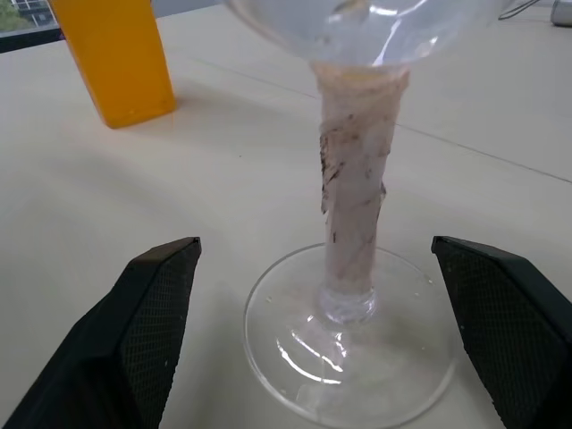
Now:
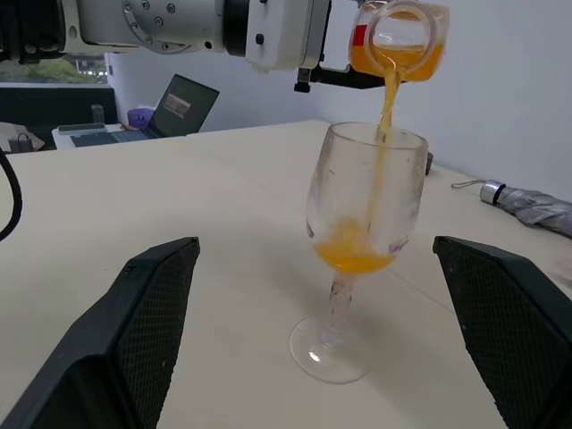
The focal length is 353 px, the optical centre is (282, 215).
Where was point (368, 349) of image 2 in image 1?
hidden
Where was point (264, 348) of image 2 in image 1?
[231, 301]
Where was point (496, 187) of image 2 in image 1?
out of view
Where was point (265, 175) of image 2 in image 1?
[230, 50]
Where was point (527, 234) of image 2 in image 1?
out of view
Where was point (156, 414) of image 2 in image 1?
on the gripper
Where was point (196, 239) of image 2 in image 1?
on the gripper
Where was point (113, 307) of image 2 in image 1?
on the gripper
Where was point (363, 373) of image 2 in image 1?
hidden
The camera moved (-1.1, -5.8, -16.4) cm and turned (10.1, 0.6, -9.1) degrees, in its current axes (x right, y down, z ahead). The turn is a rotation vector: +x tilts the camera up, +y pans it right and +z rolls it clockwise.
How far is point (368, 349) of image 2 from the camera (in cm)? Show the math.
Same point in image 1: hidden, so can't triangulate
Estimated depth: about 28.8 cm
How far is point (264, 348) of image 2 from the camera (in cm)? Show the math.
Same point in image 1: (231, 301)
Lens distortion: small
Corrected for the turn = (231, 301) rotated by (-10.1, -0.6, 9.1) degrees = (205, 360)
Parallax in x = 205 - 264 = -59 px
Pixels from centre = 205 - 282 = -77 px
Depth = (focal length * move right - pixels from centre * move ahead) / parallax = (353 * (-1.1) - (-77) * (-16.4)) / (-59) = (-388.3 - 1262.8) / (-59) = -1651.1 / (-59) = 28.0 cm
